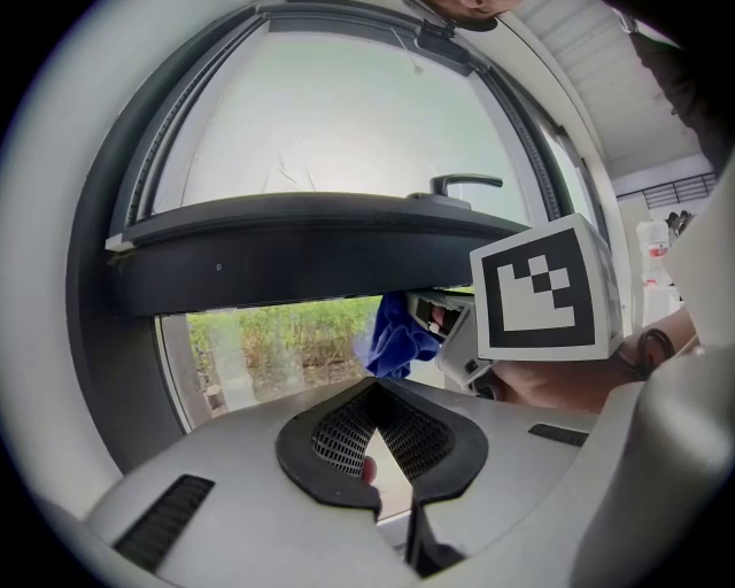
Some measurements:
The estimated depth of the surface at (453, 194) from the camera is twenty-nine centimetres.
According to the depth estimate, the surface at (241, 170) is eighteen centimetres from the camera.
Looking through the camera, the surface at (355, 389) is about nine centimetres away.
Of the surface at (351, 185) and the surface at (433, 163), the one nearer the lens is the surface at (351, 185).
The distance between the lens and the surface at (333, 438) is six centimetres.
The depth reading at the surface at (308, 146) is twenty-one centimetres.
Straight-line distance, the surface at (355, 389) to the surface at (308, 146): thirty-one centimetres.
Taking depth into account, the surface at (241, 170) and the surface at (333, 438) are thirty-one centimetres apart.
